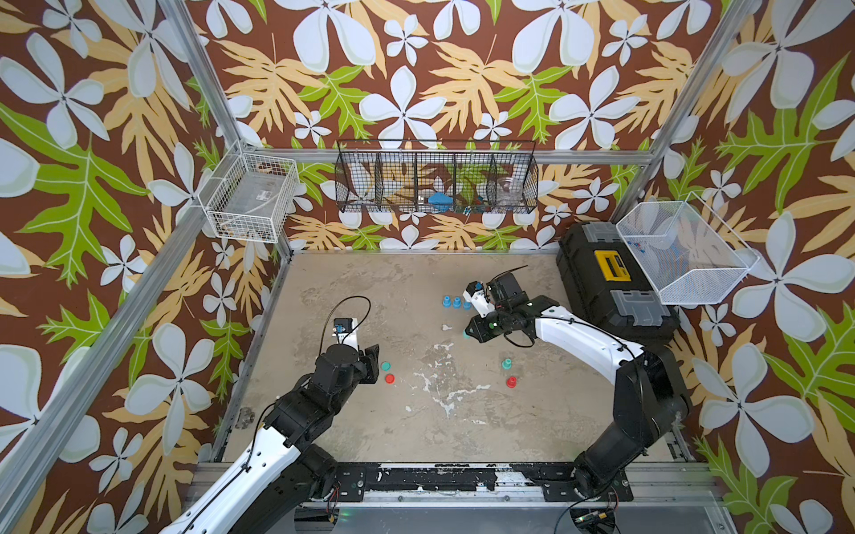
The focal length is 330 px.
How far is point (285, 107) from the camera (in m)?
0.862
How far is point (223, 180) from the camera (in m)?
0.829
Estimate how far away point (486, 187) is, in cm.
101.7
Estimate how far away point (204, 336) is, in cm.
81.2
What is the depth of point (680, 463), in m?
0.821
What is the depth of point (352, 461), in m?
0.793
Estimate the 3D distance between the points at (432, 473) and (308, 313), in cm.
60.9
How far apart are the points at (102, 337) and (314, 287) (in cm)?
61.5
